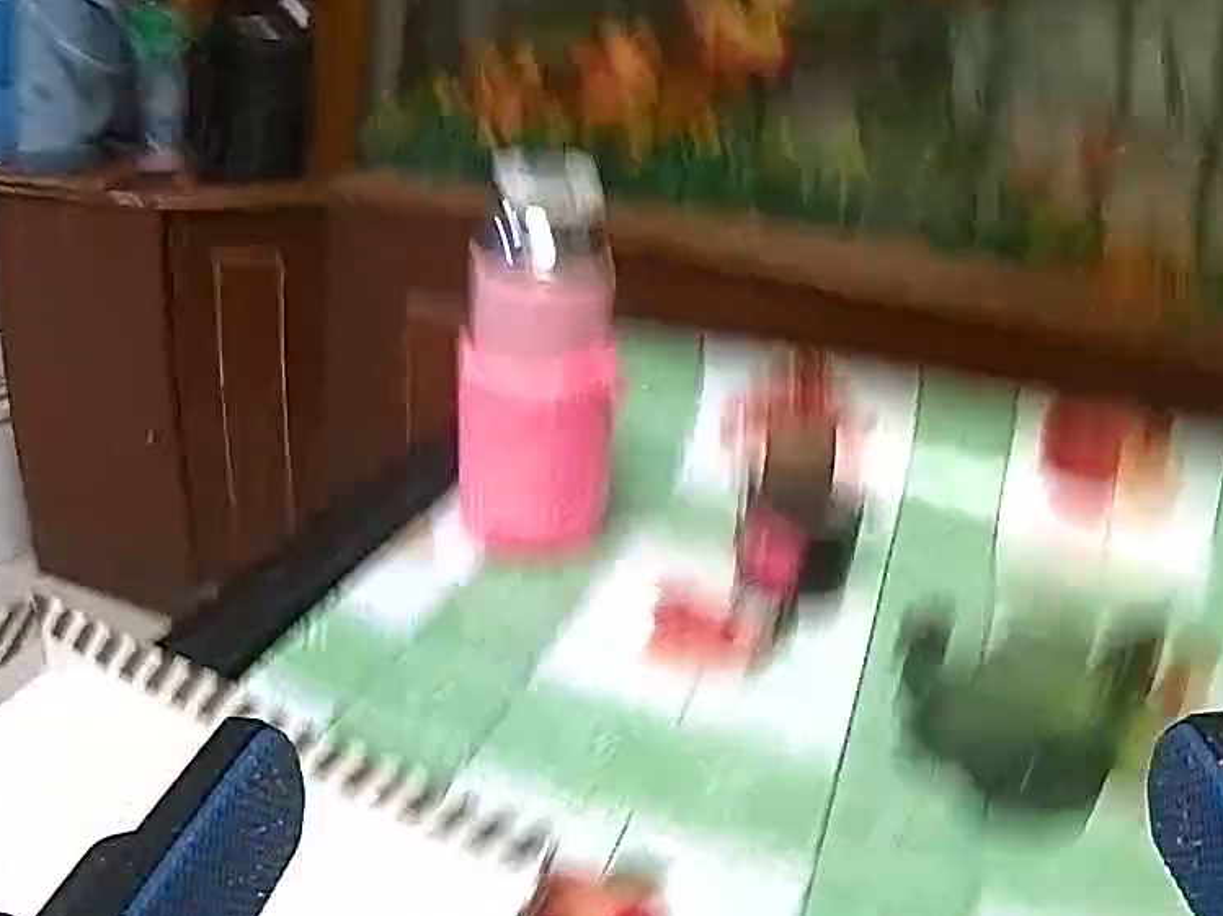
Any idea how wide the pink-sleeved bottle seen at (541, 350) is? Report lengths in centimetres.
Roughly 7.3 cm

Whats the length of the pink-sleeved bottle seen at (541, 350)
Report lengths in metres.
Roughly 0.189 m

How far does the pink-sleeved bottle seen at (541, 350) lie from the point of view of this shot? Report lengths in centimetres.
Roughly 45.4 cm

